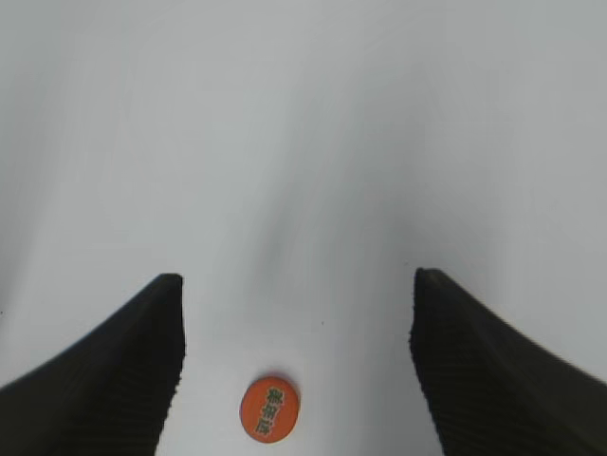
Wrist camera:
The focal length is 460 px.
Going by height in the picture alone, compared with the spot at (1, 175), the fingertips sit lower.
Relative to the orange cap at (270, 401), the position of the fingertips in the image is higher.
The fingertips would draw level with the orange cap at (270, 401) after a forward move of 71 mm.
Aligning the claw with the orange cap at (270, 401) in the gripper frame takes 14 mm left and 107 mm down.
